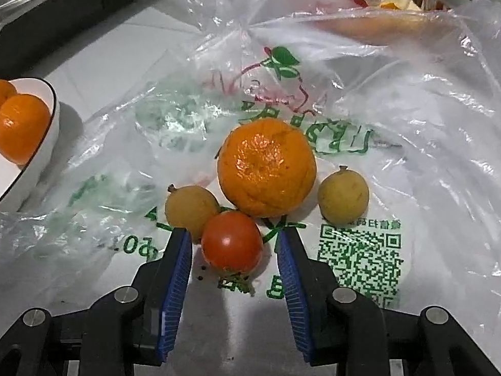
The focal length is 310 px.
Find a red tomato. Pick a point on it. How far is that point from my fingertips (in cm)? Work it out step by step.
Where the fingertips would meet: at (235, 239), depth ≈ 12.9 cm
Red tomato: at (231, 241), depth ≈ 11.7 cm
Forward = object depth - fingertip depth = 11.7 - 12.9 = -1.2 cm
Right of the fingertips ≈ -0.2 cm
Down from the fingertips ≈ -0.3 cm
Distance = √(forward² + right² + down²) = √((-1.2)² + (-0.2)² + (-0.3)²) = 1.3 cm
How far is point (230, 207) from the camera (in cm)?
15.5
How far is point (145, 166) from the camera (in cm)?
17.6
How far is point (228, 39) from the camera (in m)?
0.189
